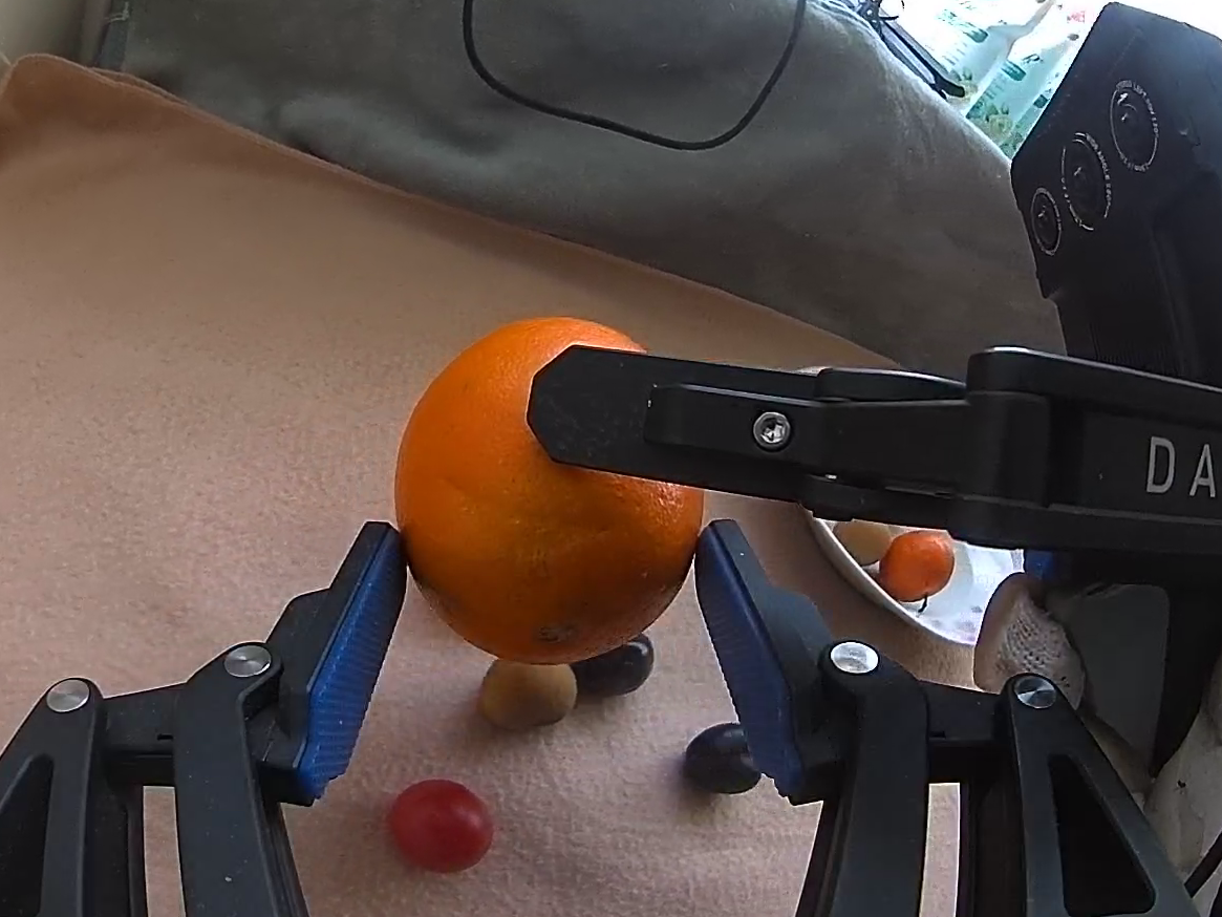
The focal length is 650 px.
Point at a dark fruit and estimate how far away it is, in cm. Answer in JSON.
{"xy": [719, 765], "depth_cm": 16.0}
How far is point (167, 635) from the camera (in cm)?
13.5
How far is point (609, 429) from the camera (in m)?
0.096
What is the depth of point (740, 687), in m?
0.088
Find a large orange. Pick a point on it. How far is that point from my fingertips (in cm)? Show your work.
Where the fingertips would meet: pixel (551, 534), depth ~ 13.1 cm
Large orange: pixel (543, 561), depth ~ 10.0 cm
Forward = object depth - fingertip depth = 10.0 - 13.1 = -3.1 cm
Right of the fingertips ~ -0.1 cm
Down from the fingertips ~ -0.4 cm
Distance = sqrt(forward**2 + right**2 + down**2) = sqrt((-3.1)**2 + (-0.1)**2 + (-0.4)**2) = 3.1 cm
